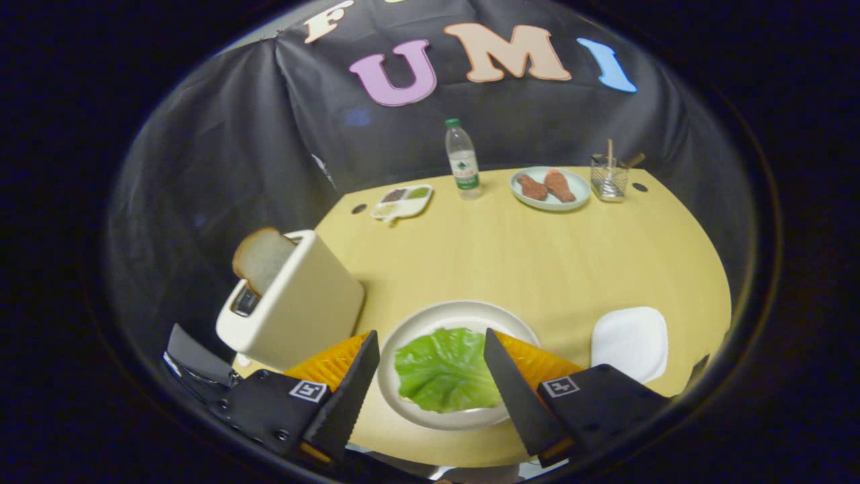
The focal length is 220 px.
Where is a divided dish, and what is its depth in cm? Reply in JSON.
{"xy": [402, 202], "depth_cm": 59.1}
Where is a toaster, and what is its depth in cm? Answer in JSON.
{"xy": [295, 306], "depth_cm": 22.3}
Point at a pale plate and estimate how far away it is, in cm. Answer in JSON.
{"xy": [549, 190], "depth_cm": 50.0}
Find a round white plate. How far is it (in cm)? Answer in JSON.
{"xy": [430, 321], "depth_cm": 29.3}
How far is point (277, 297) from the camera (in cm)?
20.0
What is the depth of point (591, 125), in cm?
52.0
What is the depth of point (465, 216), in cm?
50.7
